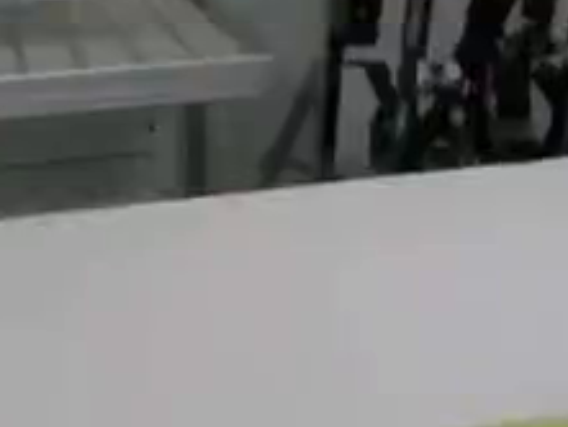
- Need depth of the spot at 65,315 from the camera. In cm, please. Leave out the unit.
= 31.5
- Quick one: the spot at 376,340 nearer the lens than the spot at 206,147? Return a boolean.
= True
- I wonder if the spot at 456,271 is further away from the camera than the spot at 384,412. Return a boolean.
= True
